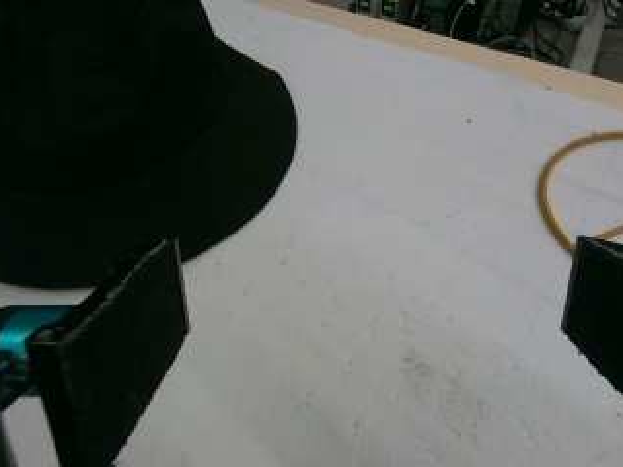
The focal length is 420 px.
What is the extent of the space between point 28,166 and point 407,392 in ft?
0.86

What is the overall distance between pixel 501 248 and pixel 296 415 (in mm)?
163

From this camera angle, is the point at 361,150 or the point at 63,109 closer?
the point at 63,109

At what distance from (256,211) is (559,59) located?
1646 mm

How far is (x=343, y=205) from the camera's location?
307 mm

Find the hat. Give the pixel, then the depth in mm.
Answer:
(82, 125), 256 mm

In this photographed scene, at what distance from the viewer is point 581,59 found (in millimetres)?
1374

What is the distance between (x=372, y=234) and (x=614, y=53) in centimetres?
171.9

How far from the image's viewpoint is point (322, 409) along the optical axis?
219 mm

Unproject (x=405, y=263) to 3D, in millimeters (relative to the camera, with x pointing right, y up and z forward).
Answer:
(61, -19, 270)

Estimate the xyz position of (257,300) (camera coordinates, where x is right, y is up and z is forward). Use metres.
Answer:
(-0.033, -0.042, 0.265)

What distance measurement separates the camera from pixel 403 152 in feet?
1.10

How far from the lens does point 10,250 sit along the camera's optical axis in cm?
28.7

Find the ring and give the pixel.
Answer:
[618, 183]

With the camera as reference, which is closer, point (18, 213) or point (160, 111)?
point (160, 111)

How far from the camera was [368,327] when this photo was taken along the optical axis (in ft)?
0.80

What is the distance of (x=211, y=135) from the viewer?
0.32 m

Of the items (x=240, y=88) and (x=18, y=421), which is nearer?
(x=18, y=421)

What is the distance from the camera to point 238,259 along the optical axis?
286mm
